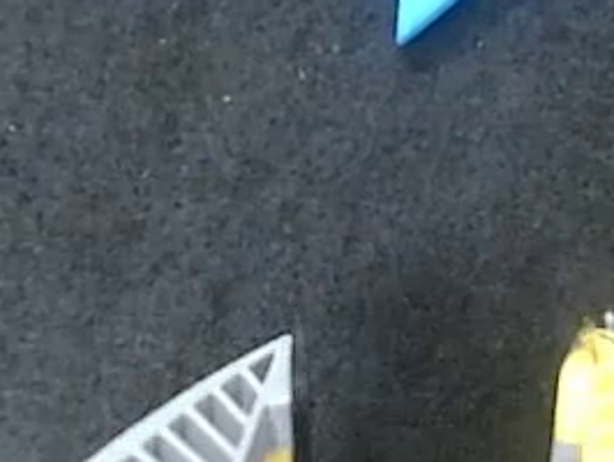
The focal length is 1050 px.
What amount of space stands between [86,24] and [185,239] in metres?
0.033

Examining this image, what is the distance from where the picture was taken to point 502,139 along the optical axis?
0.141m

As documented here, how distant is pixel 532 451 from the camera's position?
14.2cm

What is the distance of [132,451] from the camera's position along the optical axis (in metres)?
0.109

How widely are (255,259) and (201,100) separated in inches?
0.91

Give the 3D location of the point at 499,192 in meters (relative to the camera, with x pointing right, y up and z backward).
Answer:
(0.026, 0.005, -0.142)

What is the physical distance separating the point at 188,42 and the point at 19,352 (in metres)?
0.048

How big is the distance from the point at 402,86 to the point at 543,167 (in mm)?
22

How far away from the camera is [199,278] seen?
145mm

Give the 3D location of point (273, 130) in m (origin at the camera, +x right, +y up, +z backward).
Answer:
(-0.005, 0.014, -0.144)

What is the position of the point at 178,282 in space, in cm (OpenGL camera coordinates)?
(-1.8, -0.7, -14.5)

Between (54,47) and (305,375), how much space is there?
5.7 centimetres

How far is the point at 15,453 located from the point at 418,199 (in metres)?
0.066

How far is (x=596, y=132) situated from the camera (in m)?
0.140

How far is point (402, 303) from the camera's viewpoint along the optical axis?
0.143 m

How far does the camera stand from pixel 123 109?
14.5 cm

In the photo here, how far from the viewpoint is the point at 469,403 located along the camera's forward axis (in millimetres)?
142

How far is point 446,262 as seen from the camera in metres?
0.142
